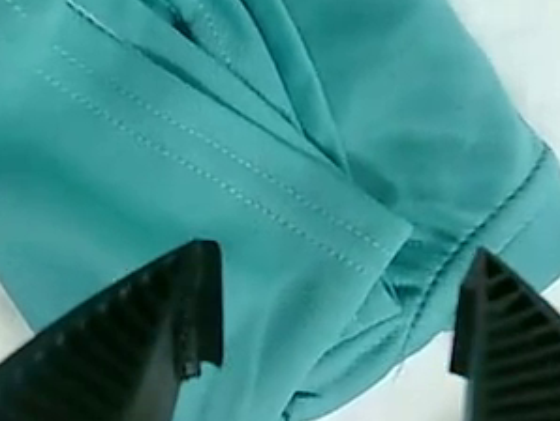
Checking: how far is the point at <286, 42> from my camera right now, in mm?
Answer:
around 204mm
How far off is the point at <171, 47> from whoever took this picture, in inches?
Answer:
around 7.7in
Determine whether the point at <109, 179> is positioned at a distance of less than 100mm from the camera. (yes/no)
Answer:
no
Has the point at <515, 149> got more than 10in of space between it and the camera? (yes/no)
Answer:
no
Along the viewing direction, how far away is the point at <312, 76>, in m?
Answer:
around 0.207m
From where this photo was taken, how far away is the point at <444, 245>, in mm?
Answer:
around 222mm
